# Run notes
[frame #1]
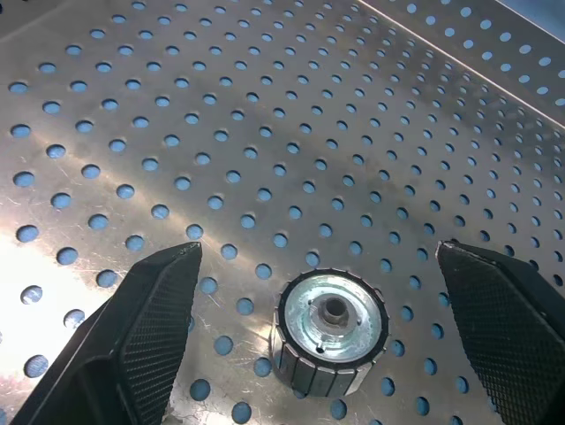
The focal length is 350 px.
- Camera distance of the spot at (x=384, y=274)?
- 172 mm
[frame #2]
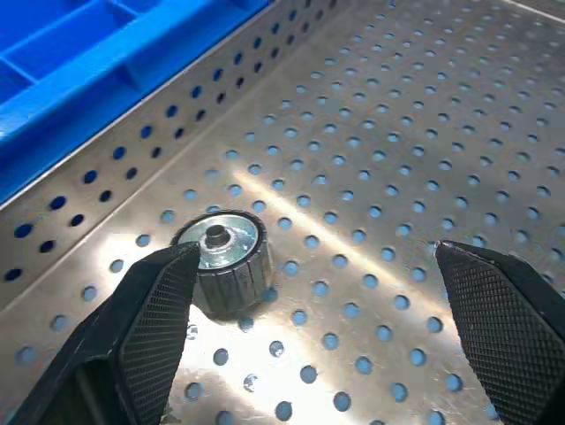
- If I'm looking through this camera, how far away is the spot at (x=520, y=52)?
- 259 mm
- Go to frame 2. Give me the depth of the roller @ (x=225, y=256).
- 140 mm
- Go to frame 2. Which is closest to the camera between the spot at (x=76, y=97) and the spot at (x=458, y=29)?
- The spot at (x=76, y=97)
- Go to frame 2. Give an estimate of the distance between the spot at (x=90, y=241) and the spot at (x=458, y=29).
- 299 mm
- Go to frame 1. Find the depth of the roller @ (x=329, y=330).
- 119 mm
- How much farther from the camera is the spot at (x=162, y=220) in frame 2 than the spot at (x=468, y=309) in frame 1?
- 89 mm
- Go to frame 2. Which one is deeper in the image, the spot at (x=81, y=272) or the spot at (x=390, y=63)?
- The spot at (x=390, y=63)
